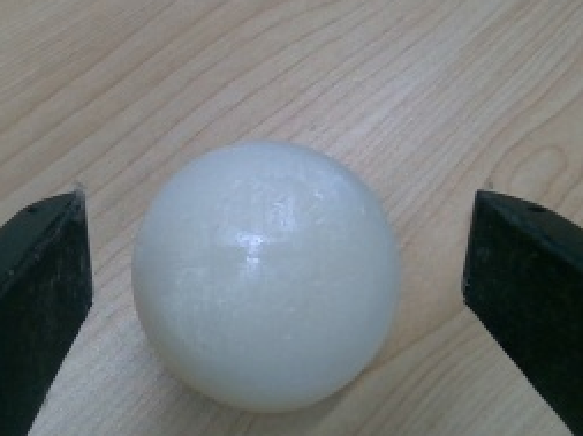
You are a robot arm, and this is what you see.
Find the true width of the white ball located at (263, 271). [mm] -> 62 mm
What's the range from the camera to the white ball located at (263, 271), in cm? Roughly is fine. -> 11 cm
